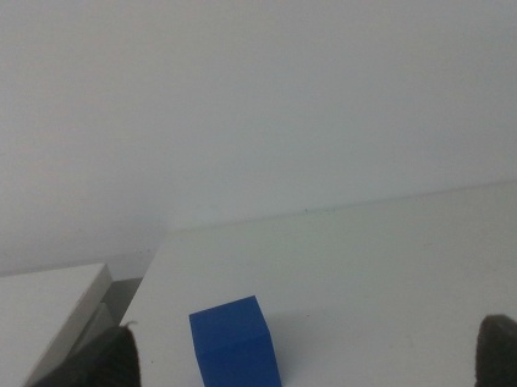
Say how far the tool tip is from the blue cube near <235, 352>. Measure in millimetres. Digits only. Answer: 250
